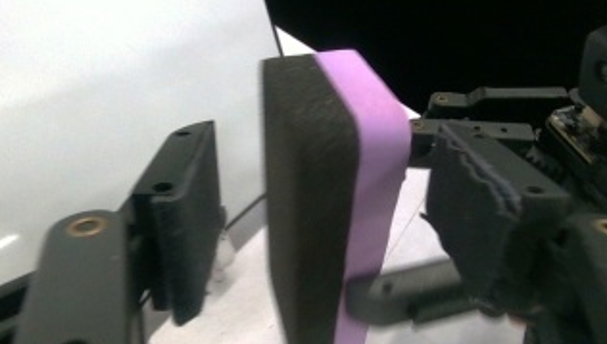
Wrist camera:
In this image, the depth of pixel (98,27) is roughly 7.1 inches.
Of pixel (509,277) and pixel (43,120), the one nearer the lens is pixel (509,277).
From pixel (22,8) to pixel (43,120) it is 1.6 inches.
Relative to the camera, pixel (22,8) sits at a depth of 6.1 inches.
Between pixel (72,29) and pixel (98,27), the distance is 0.5 inches.
